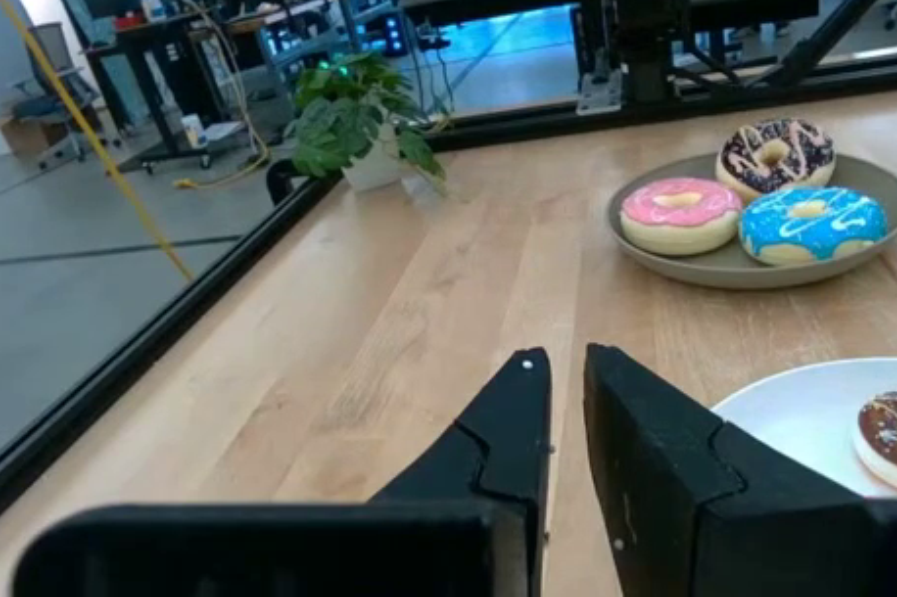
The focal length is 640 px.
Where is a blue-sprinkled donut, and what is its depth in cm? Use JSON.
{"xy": [805, 224], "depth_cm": 38.3}
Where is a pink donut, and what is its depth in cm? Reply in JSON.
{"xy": [649, 206], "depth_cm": 45.2}
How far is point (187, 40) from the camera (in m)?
3.876
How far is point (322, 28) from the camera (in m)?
4.308
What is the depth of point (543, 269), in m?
0.470
